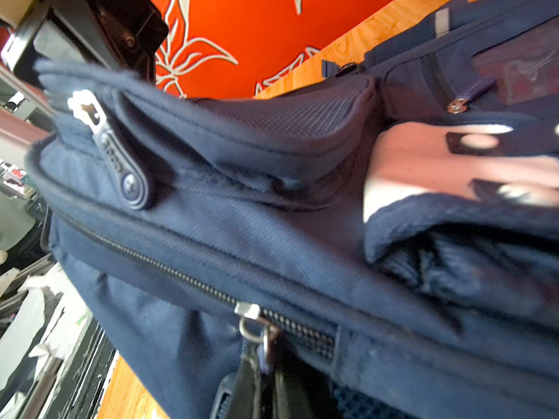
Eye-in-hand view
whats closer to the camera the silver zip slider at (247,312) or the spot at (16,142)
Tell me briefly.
The nearer one is the silver zip slider at (247,312).
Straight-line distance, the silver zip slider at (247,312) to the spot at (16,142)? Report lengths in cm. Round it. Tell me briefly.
Roughly 45 centimetres.
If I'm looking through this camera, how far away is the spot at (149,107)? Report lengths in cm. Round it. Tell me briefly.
It's about 7 centimetres away.
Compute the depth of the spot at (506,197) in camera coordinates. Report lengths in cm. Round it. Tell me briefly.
Maybe 7 centimetres.
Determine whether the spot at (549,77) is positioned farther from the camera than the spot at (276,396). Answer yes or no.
yes
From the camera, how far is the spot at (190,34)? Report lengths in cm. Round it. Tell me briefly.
Roughly 54 centimetres.
